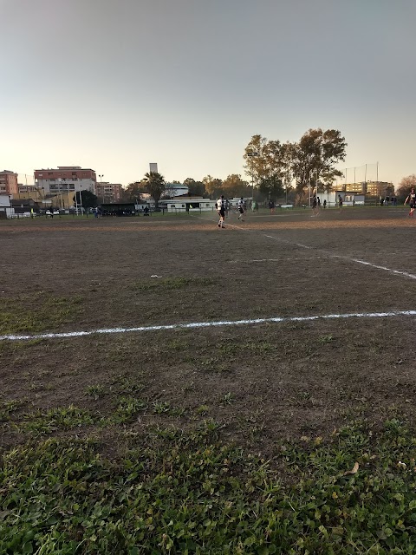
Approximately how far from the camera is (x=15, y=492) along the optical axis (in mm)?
1854

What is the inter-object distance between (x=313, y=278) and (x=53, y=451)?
558 cm

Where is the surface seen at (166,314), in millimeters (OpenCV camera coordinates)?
(-532, 476, 4789)

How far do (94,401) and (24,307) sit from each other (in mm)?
3065

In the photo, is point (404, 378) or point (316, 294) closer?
point (404, 378)

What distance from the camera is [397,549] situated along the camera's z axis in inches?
60.6

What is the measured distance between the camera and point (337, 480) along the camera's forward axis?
191 centimetres

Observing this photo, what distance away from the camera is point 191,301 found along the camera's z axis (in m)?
5.43

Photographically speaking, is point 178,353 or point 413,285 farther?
point 413,285

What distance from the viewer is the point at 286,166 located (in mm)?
70188

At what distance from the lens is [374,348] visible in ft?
11.6

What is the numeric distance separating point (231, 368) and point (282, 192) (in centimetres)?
8050

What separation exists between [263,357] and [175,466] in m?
1.54

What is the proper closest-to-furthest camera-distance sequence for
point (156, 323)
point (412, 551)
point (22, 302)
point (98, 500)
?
point (412, 551)
point (98, 500)
point (156, 323)
point (22, 302)

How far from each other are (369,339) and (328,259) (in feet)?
18.1

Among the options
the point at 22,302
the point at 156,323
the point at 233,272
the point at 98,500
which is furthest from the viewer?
the point at 233,272

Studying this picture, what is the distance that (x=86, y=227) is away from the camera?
2636 cm

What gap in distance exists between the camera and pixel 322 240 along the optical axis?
44.4 ft

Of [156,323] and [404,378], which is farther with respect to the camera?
[156,323]

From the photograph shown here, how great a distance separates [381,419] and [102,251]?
418 inches

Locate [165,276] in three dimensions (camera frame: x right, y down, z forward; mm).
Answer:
(-841, -26, 7414)

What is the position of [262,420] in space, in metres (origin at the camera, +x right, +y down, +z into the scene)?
(0.36, 0.94, 2.44)

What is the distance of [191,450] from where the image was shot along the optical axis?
7.06ft
